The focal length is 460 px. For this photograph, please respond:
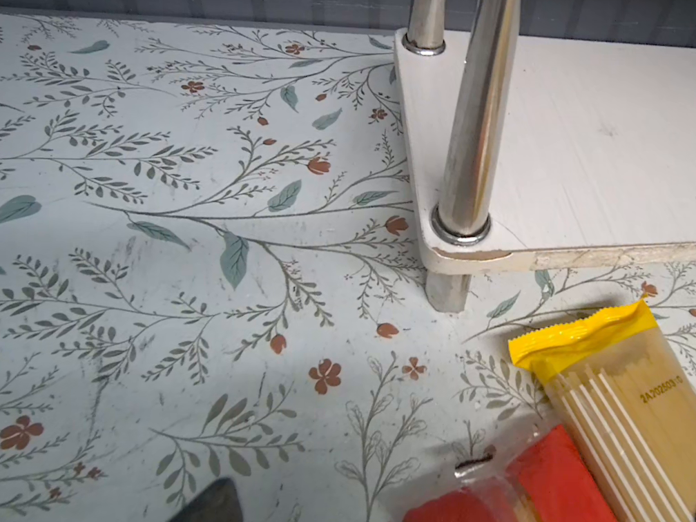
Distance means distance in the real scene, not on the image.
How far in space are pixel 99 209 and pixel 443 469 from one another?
24.8 cm

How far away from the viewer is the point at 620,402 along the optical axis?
0.203 meters

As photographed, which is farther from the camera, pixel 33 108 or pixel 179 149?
pixel 33 108

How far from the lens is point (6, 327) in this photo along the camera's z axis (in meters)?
0.283

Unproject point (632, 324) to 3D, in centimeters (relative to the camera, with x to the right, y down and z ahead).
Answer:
(15.6, 3.4, 22.9)

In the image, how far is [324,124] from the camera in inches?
14.69

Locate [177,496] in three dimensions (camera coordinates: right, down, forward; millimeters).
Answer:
(-68, 93, 229)

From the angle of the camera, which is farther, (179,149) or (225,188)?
(179,149)

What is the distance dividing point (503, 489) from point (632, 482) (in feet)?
0.198

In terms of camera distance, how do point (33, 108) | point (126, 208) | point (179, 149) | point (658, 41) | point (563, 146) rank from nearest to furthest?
1. point (563, 146)
2. point (126, 208)
3. point (179, 149)
4. point (33, 108)
5. point (658, 41)

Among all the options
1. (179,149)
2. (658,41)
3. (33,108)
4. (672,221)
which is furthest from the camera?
(658,41)

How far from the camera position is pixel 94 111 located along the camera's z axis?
0.383 metres

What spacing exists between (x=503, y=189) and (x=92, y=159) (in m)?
0.269

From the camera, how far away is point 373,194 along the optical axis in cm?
33.0

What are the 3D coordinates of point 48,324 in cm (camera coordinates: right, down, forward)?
(-14.3, 2.9, 28.3)

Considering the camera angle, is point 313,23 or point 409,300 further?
point 313,23

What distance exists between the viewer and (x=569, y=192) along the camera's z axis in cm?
23.6

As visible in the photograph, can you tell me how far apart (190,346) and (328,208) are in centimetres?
11.1

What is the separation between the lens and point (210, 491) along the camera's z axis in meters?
0.099

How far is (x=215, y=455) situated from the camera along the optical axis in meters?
0.238

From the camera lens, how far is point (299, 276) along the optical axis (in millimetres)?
292

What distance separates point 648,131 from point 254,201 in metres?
0.263

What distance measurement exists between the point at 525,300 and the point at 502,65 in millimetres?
162
